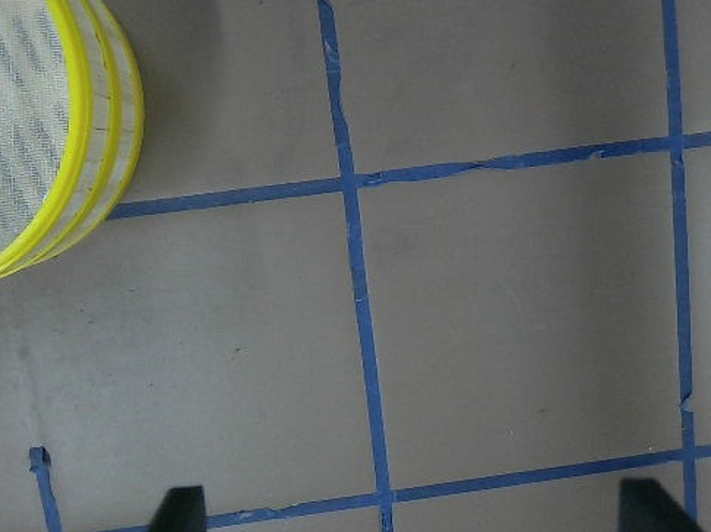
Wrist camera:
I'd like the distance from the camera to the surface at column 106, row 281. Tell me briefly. The z-distance from the camera to the surface at column 106, row 281 is 47.7cm.
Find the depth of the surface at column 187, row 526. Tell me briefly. The distance from the camera to the surface at column 187, row 526 is 13.2cm.
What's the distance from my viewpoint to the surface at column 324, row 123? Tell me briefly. Relative to the camera, the surface at column 324, row 123 sits at a depth of 46.7cm.
